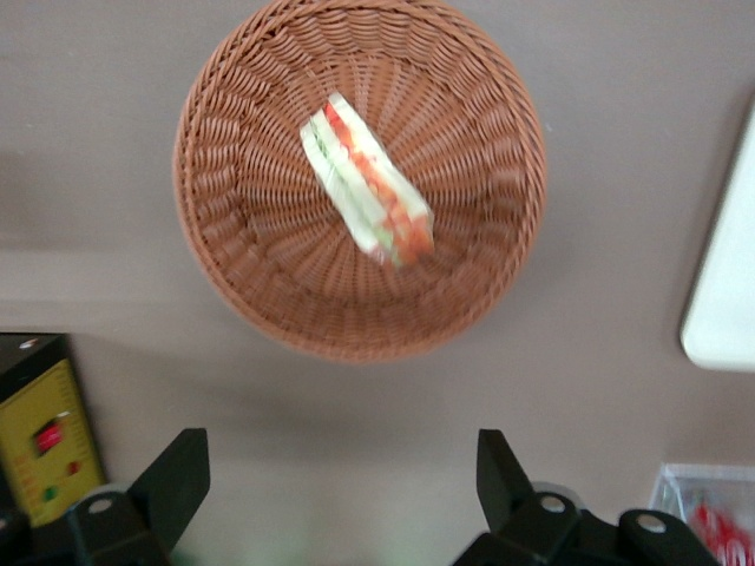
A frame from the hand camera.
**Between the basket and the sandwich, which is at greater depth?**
the basket

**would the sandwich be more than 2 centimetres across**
yep

